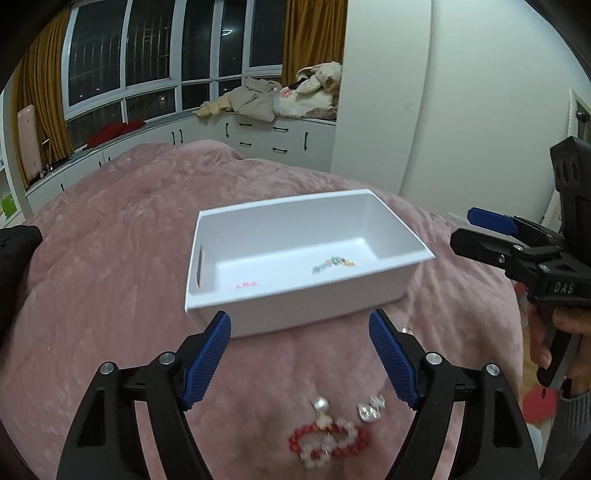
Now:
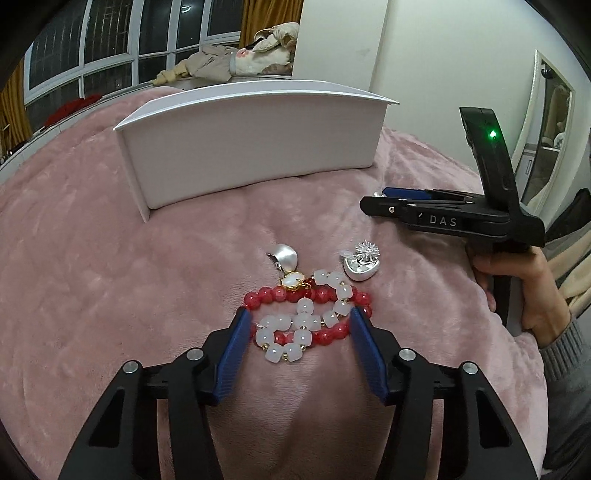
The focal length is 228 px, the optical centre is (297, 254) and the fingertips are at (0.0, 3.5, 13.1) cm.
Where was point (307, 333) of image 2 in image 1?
[328, 453]
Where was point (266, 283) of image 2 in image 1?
[306, 420]
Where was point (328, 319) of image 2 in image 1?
[341, 446]
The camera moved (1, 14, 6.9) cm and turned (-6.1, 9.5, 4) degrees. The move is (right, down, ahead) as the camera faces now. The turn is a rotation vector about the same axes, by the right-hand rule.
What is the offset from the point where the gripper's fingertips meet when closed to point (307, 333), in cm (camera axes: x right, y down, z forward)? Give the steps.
In image 1: (328, 453)
Lens distortion: too large to triangulate
Depth ≈ 11.9 cm
Right of the camera ≈ 0.5 cm
Down from the camera ≈ 4.3 cm
Offset = (right, down, depth) - fingertips = (0.5, 4.3, 11.9) - (0.0, 3.5, 13.1) = (0.5, 0.8, -1.2) cm
Between the fingers? yes
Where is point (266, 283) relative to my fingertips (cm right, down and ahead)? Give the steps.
In image 1: (306, 420)
Lens distortion: too large to triangulate
Depth ≈ 14.2 cm
Right of the camera = (x - centre x) × depth / focal length = (266 - 297) × 14.2 / 228 = -1.9 cm
Down from the camera = (y - centre y) × depth / focal length = (283 - 254) × 14.2 / 228 = 1.8 cm
Offset = (right, down, depth) - fingertips = (-1.9, 1.8, 14.2) - (0.0, 3.5, 13.1) = (-1.9, -1.7, 1.1) cm
Between the fingers? no
